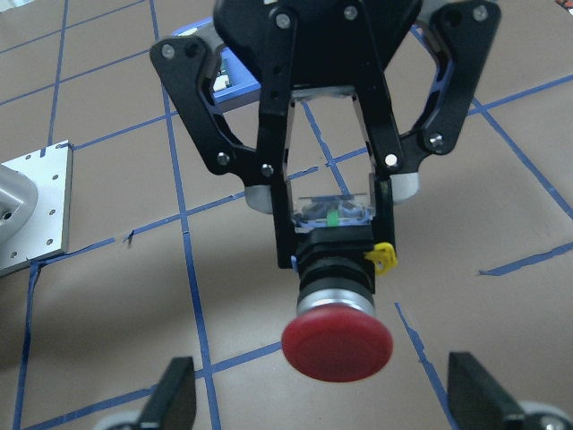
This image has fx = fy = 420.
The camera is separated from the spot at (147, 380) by 499 mm.
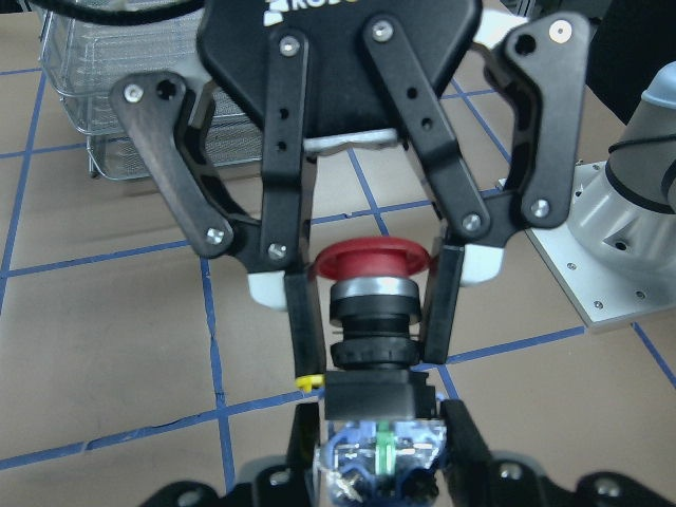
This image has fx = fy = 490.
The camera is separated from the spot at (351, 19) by 134 mm.
